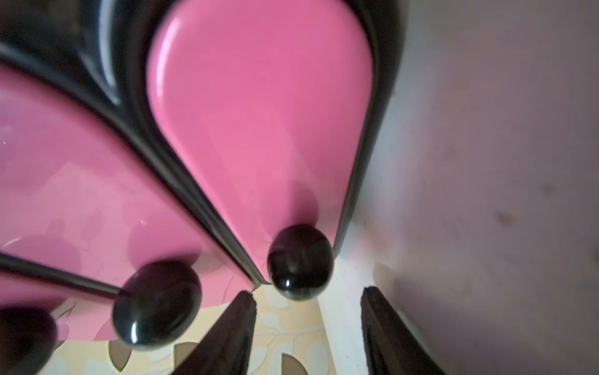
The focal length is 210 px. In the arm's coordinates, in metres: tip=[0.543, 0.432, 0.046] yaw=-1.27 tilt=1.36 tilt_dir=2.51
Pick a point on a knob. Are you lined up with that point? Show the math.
Knob: at (300, 261)
Spot straight below the gripper: (384, 278)
Offset right in the image ≈ -0.013 m
Offset up in the image ≈ 0.022 m
Image right, in the arm's axes = (cos(yaw), sin(yaw)) = (cos(-1.27), sin(-1.27)) = (0.296, -0.955)
Image up, in the arm's axes = (-sin(yaw), cos(yaw)) = (0.955, 0.296)
Move = offset right × image right + offset up × image up = -0.013 × (0.296, -0.955) + 0.022 × (0.955, 0.296) = (0.017, 0.019) m
Target = tip + move = (0.543, 0.432) + (0.017, 0.019) = (0.560, 0.451) m
Distance to move = √(0.017² + 0.019²) = 0.025 m
Lined up (within 0.02 m)? 0.025 ≥ 0.02, so no
